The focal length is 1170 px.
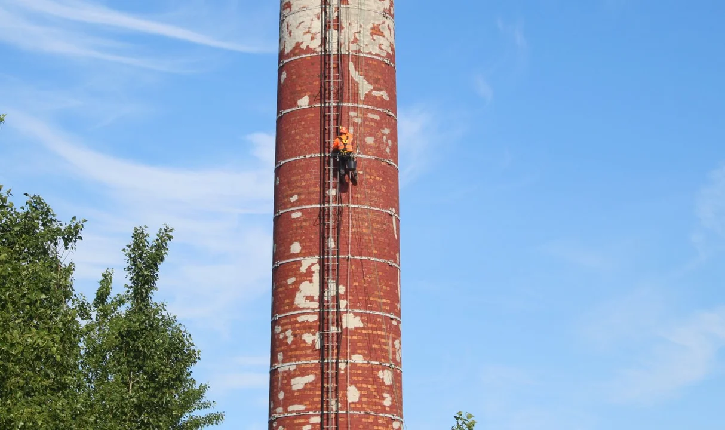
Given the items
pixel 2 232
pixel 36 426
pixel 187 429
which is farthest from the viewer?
pixel 187 429

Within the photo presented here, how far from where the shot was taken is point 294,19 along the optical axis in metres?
37.8

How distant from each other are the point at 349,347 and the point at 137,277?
16478 millimetres

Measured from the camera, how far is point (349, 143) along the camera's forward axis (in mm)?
35812

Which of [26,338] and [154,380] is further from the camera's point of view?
[154,380]

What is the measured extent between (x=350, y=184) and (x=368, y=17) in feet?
18.8

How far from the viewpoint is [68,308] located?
40469 mm

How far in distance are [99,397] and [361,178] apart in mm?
14113

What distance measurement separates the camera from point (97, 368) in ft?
148

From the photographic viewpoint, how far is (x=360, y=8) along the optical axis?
37594 millimetres

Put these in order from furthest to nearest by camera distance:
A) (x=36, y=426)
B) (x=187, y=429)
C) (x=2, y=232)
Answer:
(x=187, y=429)
(x=2, y=232)
(x=36, y=426)

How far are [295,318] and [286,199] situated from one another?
3.81 m

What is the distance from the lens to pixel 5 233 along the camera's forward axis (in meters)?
41.3

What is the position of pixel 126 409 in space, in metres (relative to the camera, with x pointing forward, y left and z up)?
(43.91, 8.88, -7.35)

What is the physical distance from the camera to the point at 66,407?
36.4 metres

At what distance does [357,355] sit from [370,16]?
1104cm

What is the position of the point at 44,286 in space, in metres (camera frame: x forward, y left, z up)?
(37.66, 10.28, -2.33)

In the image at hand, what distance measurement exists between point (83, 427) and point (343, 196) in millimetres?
11754

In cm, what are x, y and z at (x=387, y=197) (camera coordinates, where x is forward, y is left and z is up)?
(3659, -78, 53)

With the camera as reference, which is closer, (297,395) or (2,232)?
(297,395)

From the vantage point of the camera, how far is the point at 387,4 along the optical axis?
38438mm

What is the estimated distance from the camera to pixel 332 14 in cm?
3725

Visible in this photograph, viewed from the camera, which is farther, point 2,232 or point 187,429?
point 187,429
